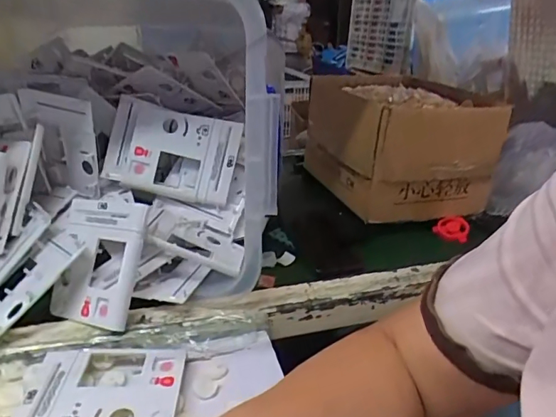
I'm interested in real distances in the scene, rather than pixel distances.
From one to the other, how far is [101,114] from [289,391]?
20.49 inches

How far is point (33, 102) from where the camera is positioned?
64.1cm

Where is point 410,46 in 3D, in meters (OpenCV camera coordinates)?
(0.503, -0.614, 1.812)

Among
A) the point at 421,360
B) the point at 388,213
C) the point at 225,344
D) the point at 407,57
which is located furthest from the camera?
the point at 407,57

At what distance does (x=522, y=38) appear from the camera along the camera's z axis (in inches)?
45.42

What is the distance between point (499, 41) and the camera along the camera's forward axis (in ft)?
5.072

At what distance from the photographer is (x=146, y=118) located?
645mm

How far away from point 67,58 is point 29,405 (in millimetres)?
481

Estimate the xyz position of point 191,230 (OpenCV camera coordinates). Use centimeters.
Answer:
(-11.7, 3.0, 64.5)

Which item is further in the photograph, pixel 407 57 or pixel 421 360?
pixel 407 57

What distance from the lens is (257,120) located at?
1.601ft

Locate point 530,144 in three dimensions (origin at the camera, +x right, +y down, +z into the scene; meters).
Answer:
(0.476, -0.120, 0.900)

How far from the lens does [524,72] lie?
1.192 m

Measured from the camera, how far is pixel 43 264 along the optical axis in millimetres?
544

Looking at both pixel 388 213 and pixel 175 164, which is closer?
pixel 175 164

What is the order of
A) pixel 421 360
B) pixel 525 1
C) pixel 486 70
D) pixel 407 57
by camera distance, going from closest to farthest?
pixel 421 360, pixel 525 1, pixel 486 70, pixel 407 57

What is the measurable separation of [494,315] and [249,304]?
0.336m

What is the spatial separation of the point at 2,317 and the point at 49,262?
74 millimetres

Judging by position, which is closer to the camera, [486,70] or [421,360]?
[421,360]

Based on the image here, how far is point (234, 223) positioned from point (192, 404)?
0.271 m

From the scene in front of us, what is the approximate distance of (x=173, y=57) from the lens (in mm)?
668

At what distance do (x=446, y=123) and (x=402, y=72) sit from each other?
1142 mm

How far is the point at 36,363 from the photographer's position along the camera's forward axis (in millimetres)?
494
